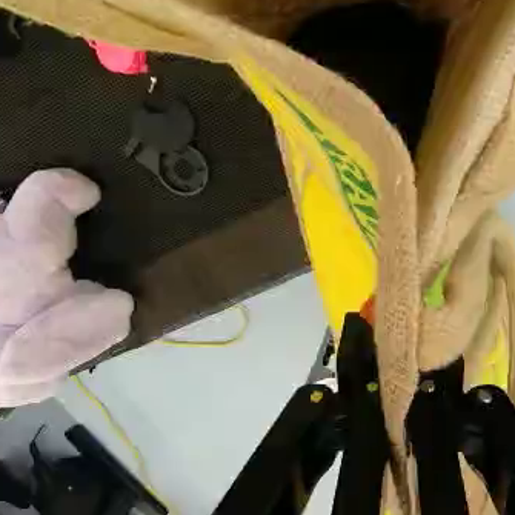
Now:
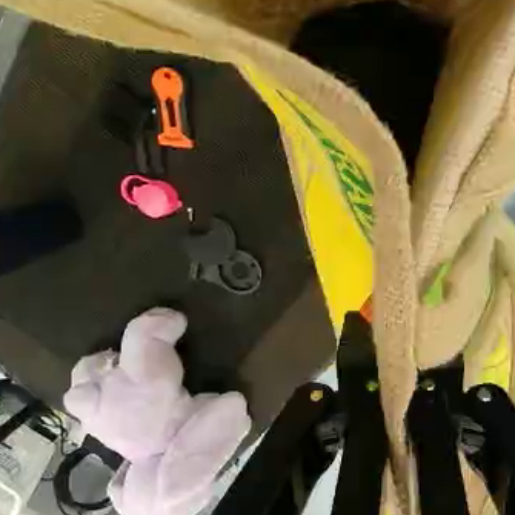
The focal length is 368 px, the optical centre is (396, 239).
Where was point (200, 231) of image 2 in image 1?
[154, 108]
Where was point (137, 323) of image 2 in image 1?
[43, 177]
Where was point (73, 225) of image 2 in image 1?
[10, 39]
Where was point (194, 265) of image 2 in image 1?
[133, 141]
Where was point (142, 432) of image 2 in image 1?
[2, 296]
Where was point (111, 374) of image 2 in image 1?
out of view
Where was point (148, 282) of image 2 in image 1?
[72, 138]
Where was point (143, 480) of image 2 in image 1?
out of view
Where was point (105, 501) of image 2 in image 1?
out of view
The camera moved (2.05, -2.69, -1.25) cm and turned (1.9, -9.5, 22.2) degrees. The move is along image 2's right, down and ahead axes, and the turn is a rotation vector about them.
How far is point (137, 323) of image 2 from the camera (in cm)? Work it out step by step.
In image 1: (43, 177)
Lens distortion: too large to triangulate
Estimated depth ≈ 53.7 cm
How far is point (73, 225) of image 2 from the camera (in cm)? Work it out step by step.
In image 1: (10, 39)
Lens distortion: too large to triangulate
Estimated depth ≈ 53.8 cm
